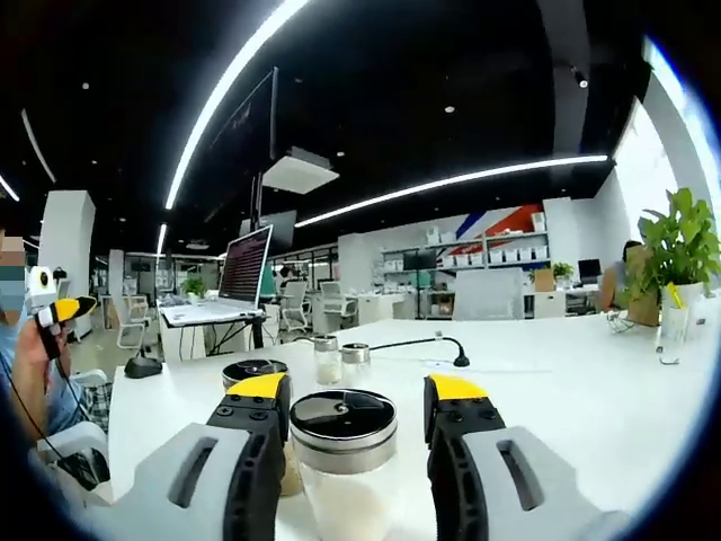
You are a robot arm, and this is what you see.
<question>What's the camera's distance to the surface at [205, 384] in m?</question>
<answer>0.35 meters</answer>
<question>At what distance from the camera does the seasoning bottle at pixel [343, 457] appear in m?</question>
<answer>0.08 meters</answer>
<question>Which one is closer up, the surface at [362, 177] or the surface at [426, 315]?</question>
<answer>the surface at [362, 177]</answer>
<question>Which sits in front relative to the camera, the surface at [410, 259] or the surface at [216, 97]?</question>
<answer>the surface at [216, 97]</answer>
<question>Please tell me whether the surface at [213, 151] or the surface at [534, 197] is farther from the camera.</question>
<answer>the surface at [534, 197]</answer>
